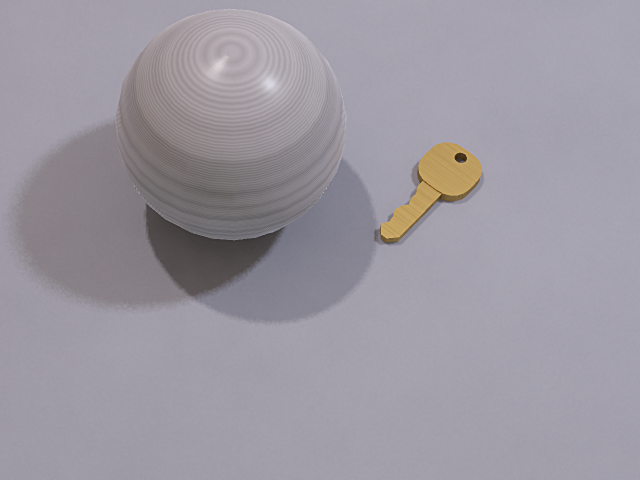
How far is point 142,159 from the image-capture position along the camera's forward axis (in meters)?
0.362

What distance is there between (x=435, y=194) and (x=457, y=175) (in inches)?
0.40

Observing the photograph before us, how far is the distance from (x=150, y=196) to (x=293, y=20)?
0.107 m

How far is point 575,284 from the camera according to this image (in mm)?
401

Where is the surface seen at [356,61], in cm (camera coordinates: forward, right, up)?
(44.1, 1.2, 6.0)

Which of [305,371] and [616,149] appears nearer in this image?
[305,371]

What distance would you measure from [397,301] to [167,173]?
8.3cm

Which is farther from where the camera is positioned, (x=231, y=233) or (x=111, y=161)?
(x=111, y=161)

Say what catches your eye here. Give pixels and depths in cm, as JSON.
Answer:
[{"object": "ball", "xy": [230, 124], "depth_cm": 35.1}]

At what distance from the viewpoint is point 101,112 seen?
1.393ft

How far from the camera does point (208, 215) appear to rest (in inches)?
14.34

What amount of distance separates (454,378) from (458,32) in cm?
13.0

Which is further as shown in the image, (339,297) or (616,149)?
(616,149)

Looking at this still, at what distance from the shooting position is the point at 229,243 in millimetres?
402

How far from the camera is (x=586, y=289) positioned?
400 millimetres

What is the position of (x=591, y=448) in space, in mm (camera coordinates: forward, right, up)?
(374, 77, -59)

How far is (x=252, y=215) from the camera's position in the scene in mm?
365

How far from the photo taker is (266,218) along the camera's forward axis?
0.368m
